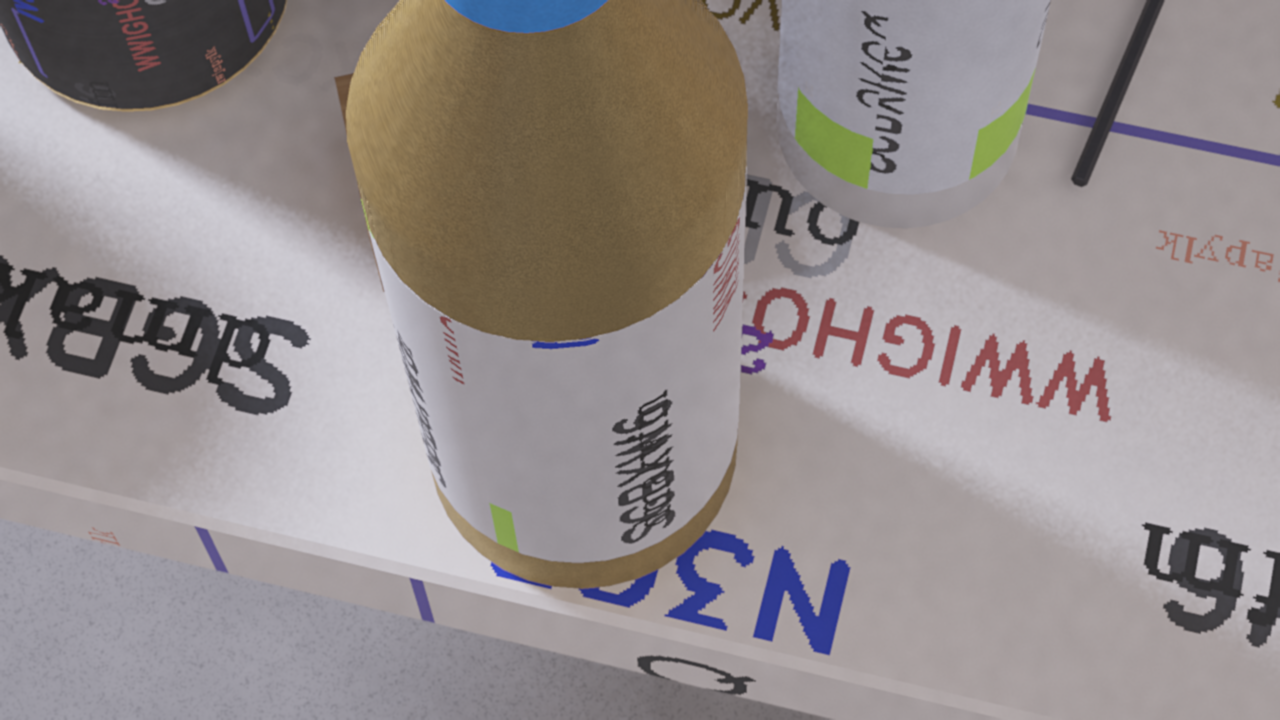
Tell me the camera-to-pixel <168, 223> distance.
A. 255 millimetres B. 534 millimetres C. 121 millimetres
B.
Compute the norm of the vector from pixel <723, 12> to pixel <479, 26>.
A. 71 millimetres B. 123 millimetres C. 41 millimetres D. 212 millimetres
D.
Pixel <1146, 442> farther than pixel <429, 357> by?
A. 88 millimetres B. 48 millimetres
A.
